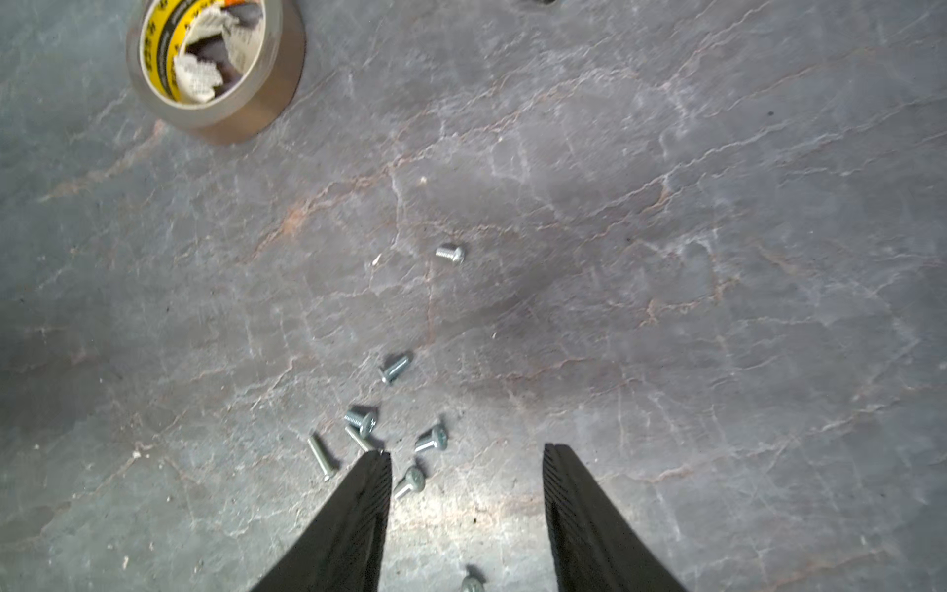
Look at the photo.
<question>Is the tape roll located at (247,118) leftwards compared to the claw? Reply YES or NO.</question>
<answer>YES</answer>
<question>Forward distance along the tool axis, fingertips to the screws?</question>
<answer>0.070 m ahead.</answer>
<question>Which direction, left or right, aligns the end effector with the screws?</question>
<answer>Easy: left.</answer>
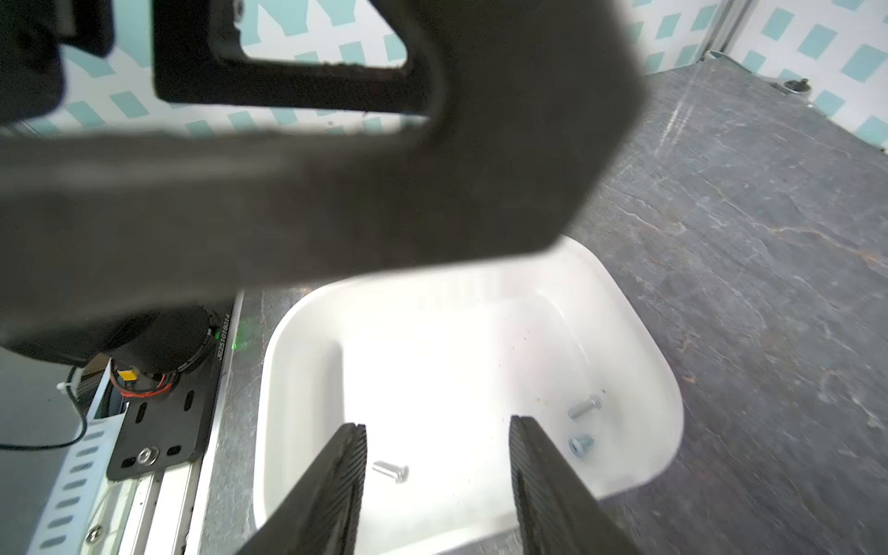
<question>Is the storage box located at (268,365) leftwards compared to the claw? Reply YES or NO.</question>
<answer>YES</answer>
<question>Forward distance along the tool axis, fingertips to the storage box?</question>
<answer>0.095 m ahead.</answer>
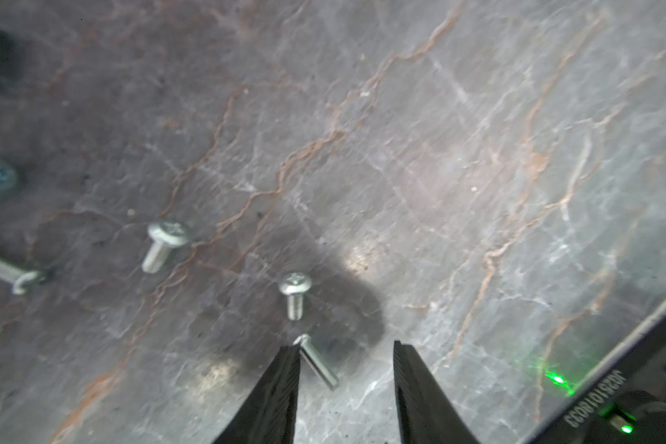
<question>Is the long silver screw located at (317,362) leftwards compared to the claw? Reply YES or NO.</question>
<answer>YES</answer>
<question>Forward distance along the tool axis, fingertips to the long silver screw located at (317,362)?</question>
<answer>0.005 m ahead.</answer>
